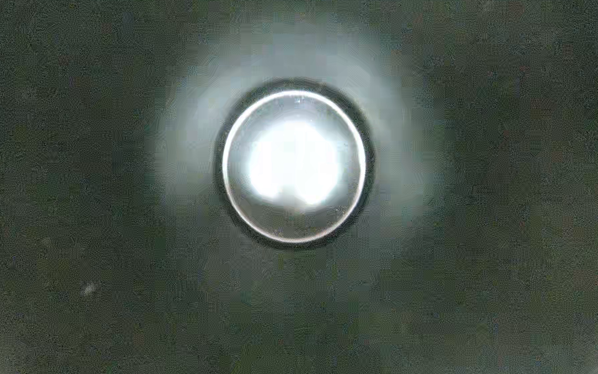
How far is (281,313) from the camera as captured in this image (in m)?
0.094

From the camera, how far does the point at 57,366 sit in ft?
0.170

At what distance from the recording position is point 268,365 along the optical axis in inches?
2.47

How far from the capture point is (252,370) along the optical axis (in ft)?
0.350

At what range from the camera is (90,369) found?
0.055 metres

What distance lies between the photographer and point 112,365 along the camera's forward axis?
0.193 feet

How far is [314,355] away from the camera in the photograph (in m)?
0.066

